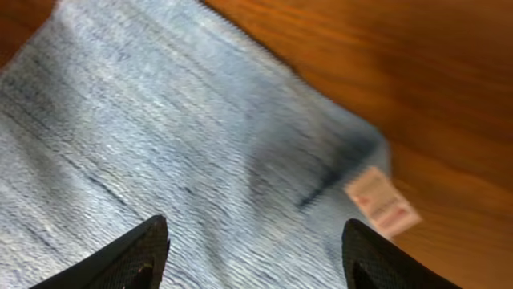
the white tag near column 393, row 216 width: 1.0 inches
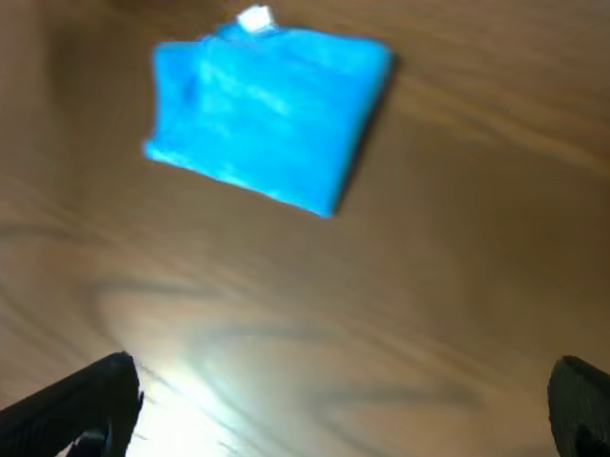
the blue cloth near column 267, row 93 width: 6.6 inches
